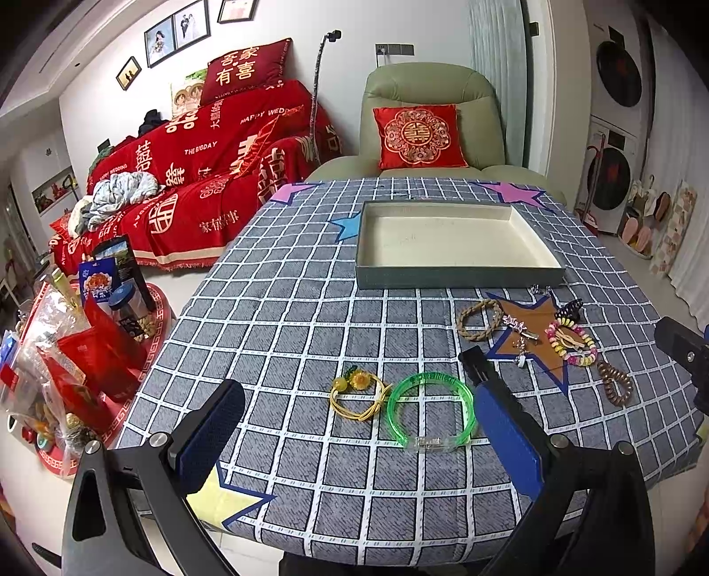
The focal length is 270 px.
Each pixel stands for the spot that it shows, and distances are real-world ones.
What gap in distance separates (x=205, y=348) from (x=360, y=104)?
6.176 ft

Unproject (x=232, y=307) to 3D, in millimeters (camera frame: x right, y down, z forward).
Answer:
(-168, 6, 339)

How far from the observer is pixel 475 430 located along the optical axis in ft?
0.65

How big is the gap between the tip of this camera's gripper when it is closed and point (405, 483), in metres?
0.12

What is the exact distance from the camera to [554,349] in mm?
245

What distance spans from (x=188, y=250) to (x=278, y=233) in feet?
3.73

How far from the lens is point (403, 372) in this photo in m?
0.25

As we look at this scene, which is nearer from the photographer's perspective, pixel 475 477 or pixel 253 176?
pixel 475 477

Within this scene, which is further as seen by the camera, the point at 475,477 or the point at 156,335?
the point at 156,335

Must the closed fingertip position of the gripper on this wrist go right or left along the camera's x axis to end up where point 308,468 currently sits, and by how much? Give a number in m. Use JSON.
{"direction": "left", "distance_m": 0.040}

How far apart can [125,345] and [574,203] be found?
6.724ft

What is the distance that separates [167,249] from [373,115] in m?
1.36

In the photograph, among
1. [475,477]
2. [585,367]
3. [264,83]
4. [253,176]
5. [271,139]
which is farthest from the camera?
[264,83]

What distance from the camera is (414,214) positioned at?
18.83 inches

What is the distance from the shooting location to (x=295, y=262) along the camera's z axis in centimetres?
40.2

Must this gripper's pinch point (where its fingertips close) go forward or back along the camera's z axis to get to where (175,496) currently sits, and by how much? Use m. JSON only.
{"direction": "back", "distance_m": 0.088}

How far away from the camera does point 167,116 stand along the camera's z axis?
1444mm

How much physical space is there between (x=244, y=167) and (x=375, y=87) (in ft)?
2.75

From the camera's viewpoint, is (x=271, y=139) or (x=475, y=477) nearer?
(x=475, y=477)

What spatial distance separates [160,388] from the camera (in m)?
0.24

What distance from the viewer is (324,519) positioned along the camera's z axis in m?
0.15

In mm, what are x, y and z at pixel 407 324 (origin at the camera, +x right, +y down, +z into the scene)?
(55, 24, 294)

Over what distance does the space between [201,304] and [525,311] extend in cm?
43.3

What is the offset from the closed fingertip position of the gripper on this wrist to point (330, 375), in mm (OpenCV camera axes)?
(-26, 34, 126)

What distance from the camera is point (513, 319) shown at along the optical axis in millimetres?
275

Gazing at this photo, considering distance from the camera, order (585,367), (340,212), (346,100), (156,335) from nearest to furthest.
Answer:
(585,367)
(340,212)
(156,335)
(346,100)

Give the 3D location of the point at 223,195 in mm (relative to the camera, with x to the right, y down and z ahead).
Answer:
(-645, -520, 1128)
